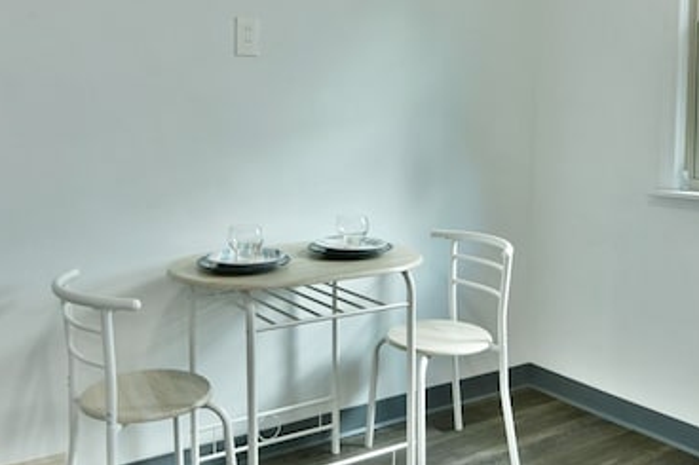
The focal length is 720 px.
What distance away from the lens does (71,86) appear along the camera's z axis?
2043mm

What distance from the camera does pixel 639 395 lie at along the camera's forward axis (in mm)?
2809

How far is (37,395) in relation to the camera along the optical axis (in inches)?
83.4

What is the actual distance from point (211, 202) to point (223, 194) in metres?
0.05

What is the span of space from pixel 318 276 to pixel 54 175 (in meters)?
0.82

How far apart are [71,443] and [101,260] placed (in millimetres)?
512

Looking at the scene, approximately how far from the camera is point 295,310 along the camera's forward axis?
8.12ft

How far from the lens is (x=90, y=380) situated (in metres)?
2.18

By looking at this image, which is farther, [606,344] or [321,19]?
[606,344]

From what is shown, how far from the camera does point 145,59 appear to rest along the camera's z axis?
215 cm

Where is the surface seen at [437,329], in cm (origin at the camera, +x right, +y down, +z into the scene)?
(30, 33, 255)

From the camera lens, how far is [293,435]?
8.36 feet

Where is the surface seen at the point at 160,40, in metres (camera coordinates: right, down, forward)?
(-0.58, -0.59, 2.16)

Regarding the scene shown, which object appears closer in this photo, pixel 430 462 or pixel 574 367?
pixel 430 462

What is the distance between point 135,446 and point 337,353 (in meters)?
0.74

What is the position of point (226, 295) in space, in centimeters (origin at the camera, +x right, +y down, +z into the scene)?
(-40, 20, 239)

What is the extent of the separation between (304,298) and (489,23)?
134 cm

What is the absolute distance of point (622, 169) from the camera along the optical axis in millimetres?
2771

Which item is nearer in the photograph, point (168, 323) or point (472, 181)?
point (168, 323)

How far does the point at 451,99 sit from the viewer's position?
111 inches

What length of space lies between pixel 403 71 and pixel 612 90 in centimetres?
81
